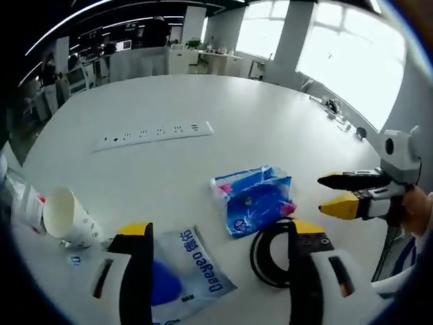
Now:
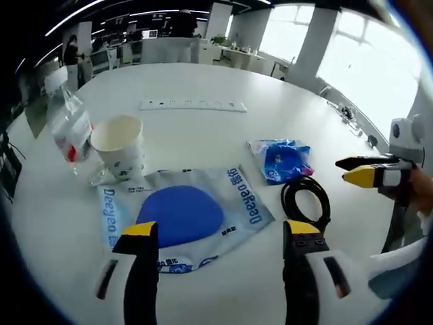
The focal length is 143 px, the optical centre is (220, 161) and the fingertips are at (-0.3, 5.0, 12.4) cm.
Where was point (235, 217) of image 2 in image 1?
[192, 285]
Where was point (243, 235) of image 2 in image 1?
[203, 302]
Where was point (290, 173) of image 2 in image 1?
[265, 215]
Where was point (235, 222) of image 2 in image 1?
[193, 290]
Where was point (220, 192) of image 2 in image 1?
[174, 261]
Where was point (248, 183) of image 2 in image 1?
[205, 249]
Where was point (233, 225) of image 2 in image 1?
[191, 294]
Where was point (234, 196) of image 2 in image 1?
[190, 265]
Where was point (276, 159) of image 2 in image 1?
[246, 202]
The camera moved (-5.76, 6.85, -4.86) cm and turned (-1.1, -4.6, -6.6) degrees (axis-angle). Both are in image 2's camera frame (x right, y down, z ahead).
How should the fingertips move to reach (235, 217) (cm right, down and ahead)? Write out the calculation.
Same point in image 1: (192, 285)
Lens distortion: too large to triangulate
Depth ≈ 17.1 cm
Right of the camera ≈ 1.8 cm
Down from the camera ≈ 7.1 cm
From the fingertips = (right, down, depth) - fingertips = (1.8, 7.1, 17.1) - (-0.3, 5.0, 12.4) = (2.1, 2.1, 4.7) cm
Is that point where the fingertips would close? no
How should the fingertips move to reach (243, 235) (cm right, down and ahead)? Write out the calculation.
Same point in image 1: (203, 302)
Lens distortion: too large to triangulate
Depth ≈ 15.5 cm
Right of the camera ≈ 2.7 cm
Down from the camera ≈ 9.1 cm
From the fingertips = (right, down, depth) - fingertips = (2.7, 9.1, 15.5) - (-0.3, 5.0, 12.4) = (3.0, 4.1, 3.1) cm
Is that point where the fingertips would close? no
